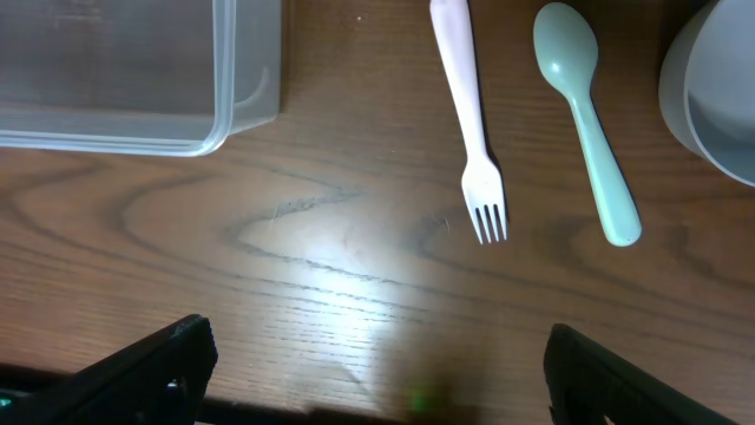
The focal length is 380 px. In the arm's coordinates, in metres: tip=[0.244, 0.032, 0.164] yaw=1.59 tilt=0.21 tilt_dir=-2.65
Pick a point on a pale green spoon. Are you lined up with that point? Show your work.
Pale green spoon: at (585, 130)
Spot straight below the gripper: (400, 200)
Gap right in the image: about 0.115 m
Gap up in the image: about 0.049 m
Image right, in the arm's axes = (cos(yaw), sin(yaw)) = (cos(1.59), sin(1.59)) = (-0.019, 1.000)
Image up, in the arm's axes = (-sin(yaw), cos(yaw)) = (-1.000, -0.019)
Move = gap right * image right + gap up * image up = 0.115 * (-0.019, 1.000) + 0.049 * (-1.000, -0.019) = (-0.051, 0.114) m
Goal = tip + move = (0.244, 0.032) + (-0.051, 0.114) = (0.193, 0.146) m
Length of the move = sqrt((-0.051)^2 + 0.114^2) = 0.125 m
Lined up (within 0.02 m)? 0.125 >= 0.02, so no
